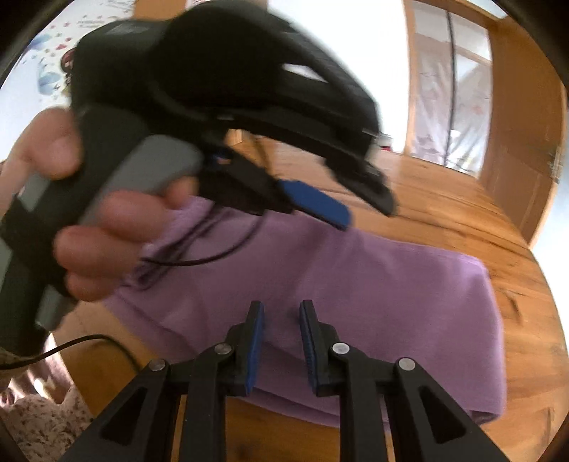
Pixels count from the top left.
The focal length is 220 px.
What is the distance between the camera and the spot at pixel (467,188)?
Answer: 33.8 centimeters
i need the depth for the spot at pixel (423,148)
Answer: 140.5 centimeters
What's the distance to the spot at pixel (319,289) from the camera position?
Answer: 14.3 centimeters
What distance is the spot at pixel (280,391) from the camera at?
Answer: 10.2 centimeters
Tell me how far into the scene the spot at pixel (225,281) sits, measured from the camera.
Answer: 15.7 centimeters
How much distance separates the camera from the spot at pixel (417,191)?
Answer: 30.3 centimeters
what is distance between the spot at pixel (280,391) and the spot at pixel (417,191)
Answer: 34.6 centimeters
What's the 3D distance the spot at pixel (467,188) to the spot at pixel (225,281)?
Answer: 50.4 centimeters
